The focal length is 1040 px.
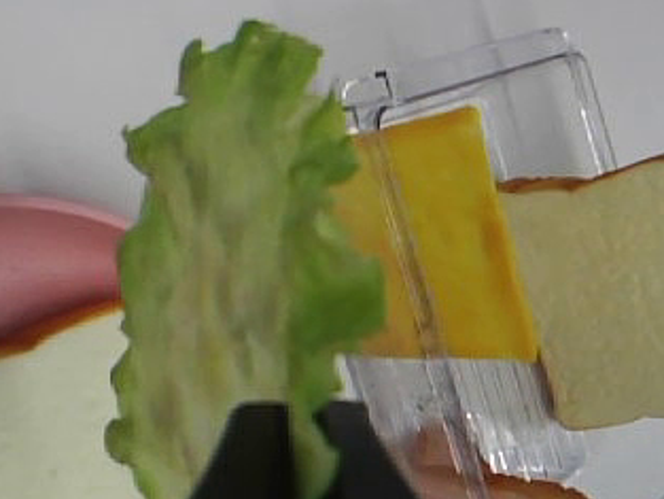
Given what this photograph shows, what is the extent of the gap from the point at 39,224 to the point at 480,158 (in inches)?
5.11

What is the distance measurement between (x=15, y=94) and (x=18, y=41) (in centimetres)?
1.7

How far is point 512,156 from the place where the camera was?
467 mm

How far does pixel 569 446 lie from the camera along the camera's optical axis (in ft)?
1.536

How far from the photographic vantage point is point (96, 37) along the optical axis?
331mm

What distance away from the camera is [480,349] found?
0.337 m

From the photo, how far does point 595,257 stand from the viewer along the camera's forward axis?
424mm

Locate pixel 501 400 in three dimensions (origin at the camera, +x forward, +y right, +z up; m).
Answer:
(0.442, 0.070, -0.062)

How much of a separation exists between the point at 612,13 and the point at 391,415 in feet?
0.900

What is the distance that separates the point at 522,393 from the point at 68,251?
0.230m

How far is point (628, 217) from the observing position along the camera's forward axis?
410mm

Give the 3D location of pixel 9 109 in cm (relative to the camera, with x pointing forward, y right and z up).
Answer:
(30.7, -9.6, 4.2)

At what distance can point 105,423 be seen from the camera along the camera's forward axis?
0.928 ft

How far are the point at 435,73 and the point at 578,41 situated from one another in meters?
0.114

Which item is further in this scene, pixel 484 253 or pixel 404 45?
pixel 404 45

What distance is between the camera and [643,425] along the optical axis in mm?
457

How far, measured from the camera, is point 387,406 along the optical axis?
1.253 ft

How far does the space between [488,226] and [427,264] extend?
0.031 m

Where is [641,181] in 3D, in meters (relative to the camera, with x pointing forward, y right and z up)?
(0.403, 0.118, 0.026)
